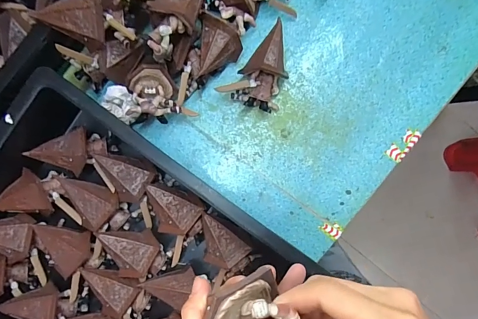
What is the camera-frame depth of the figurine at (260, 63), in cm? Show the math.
Edge pixels: (280, 18), (216, 91)
True size parallel to the image plane ~ 12.8 cm
Size in the image = sqrt((280 - 216)**2 + (91 - 18)**2) = 97 px
Focal length ~ 330 px
Distance from the camera = focal length * true size / size in the image = 330 * 12.8 / 97 = 43.5 cm
